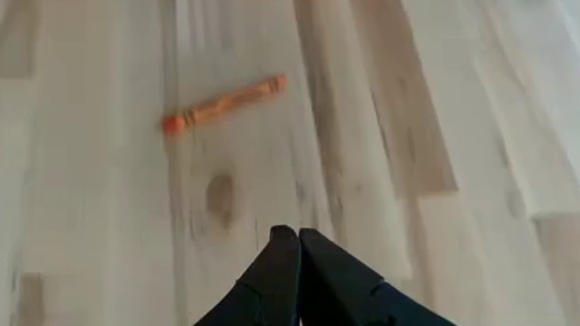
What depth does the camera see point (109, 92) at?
roughly 10.7 inches
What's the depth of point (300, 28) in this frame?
roughly 12.4 inches
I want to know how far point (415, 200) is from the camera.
roughly 10.8 inches
